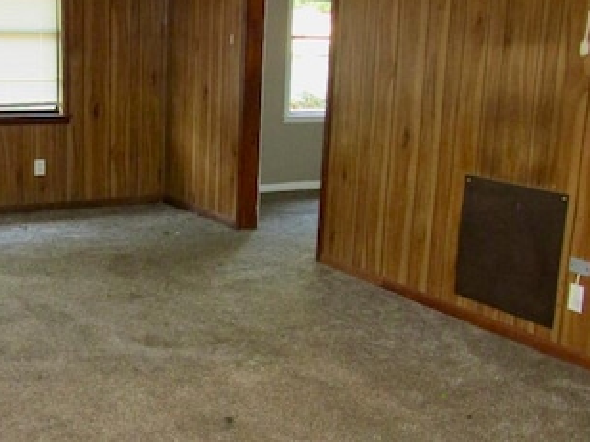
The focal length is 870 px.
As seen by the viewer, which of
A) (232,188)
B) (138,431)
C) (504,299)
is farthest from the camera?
(232,188)

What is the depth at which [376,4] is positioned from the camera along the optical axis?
4894 mm

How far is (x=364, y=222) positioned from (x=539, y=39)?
1.50m

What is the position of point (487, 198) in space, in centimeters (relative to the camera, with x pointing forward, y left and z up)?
(433, -91, 11)

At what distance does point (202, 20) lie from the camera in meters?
6.55

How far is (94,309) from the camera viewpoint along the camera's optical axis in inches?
170

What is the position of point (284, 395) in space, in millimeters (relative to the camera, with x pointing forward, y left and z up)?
(3425, 45, -685)

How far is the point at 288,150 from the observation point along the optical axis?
791 cm

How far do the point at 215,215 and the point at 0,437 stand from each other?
374cm

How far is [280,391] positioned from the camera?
3458 mm

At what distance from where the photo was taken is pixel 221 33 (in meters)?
6.32

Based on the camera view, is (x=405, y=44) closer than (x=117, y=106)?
Yes

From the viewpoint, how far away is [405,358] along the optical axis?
3925 mm

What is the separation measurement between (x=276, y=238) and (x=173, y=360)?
2.45 metres

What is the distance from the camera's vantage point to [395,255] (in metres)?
4.91

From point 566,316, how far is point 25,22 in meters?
4.52

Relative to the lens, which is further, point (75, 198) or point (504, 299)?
point (75, 198)

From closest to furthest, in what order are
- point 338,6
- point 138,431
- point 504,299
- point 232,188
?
point 138,431 < point 504,299 < point 338,6 < point 232,188

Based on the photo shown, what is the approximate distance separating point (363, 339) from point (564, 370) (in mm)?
862

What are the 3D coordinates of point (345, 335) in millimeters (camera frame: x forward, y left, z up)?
(4169, -233, -544)

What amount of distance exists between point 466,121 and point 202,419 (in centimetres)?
211

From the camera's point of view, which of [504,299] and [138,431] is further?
[504,299]

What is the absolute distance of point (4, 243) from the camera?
555 centimetres
